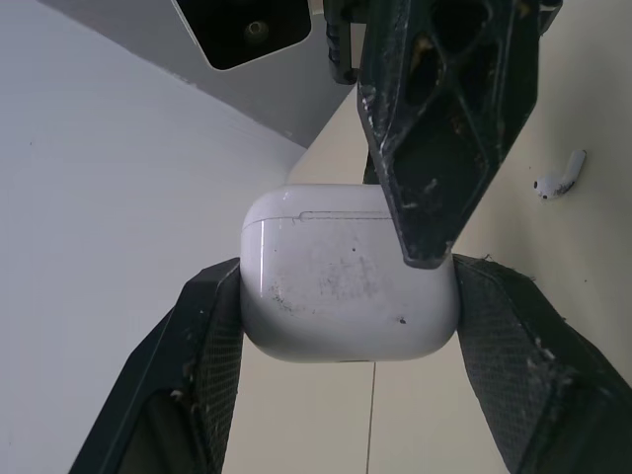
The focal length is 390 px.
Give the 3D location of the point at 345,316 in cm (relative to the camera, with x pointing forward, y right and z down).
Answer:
(8.3, 0.6, 1.7)

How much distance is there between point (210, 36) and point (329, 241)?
0.289ft

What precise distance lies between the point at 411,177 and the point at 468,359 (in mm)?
48

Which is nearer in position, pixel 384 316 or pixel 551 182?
pixel 384 316

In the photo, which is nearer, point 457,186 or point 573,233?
point 457,186

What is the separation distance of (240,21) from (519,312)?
12.0 centimetres

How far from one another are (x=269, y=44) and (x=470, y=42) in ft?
0.309

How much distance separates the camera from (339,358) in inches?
3.51

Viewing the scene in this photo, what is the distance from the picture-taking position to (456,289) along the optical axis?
3.58 inches

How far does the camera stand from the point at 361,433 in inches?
10.91

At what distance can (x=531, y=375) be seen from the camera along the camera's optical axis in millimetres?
61

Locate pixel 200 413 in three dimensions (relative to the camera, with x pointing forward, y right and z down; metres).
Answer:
(0.062, -0.019, 0.028)

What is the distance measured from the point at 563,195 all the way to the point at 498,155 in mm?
172

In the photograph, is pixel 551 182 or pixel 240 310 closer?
pixel 240 310

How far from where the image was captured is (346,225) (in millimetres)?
89

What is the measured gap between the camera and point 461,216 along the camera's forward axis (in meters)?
0.063

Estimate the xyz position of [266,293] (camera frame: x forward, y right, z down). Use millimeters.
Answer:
(84, -11, 12)

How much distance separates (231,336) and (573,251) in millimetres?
177

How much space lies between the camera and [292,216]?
90 millimetres

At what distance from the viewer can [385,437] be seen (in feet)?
0.831

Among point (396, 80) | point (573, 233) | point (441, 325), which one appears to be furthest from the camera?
point (573, 233)

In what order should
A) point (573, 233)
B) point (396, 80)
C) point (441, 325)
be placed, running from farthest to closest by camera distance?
point (573, 233), point (441, 325), point (396, 80)

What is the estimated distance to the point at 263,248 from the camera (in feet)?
0.288
